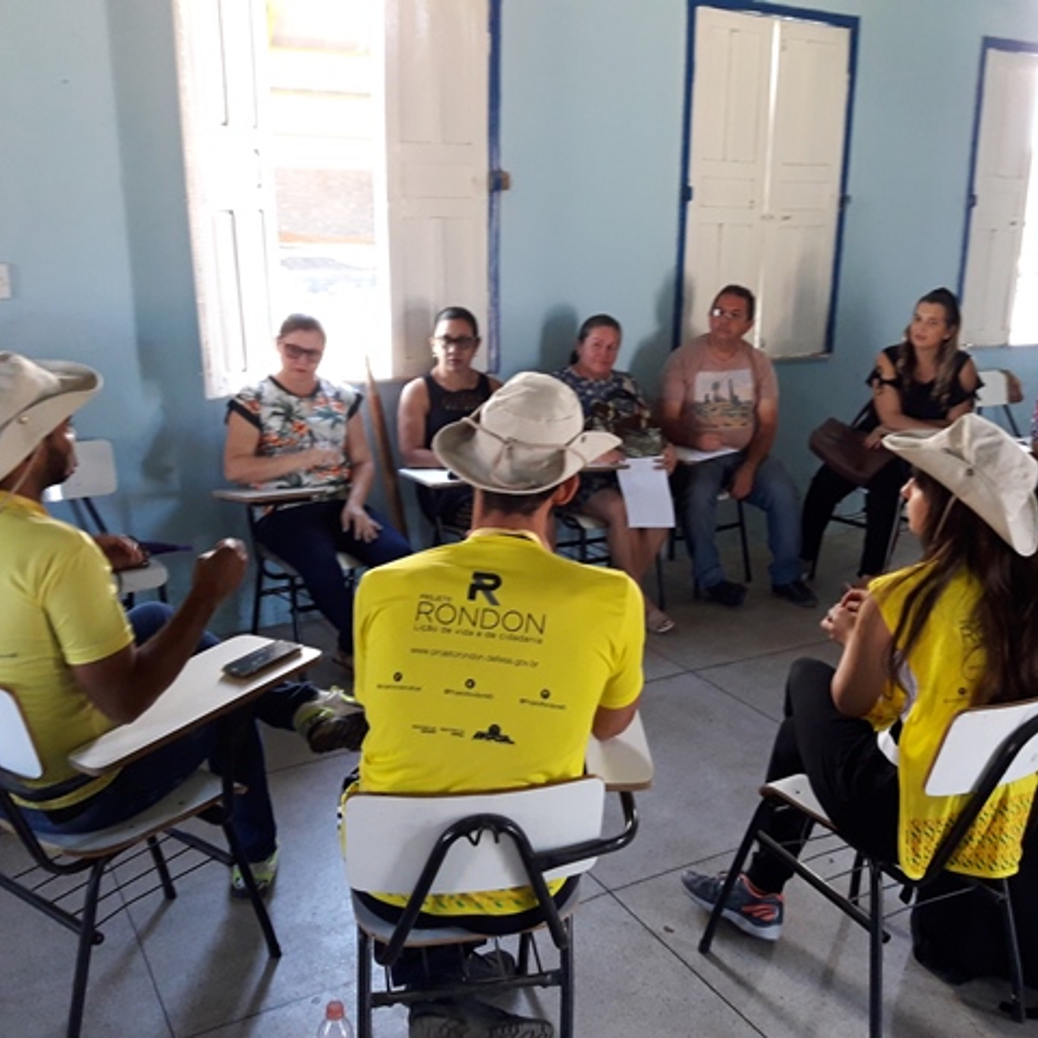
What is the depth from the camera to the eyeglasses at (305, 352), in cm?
380.3
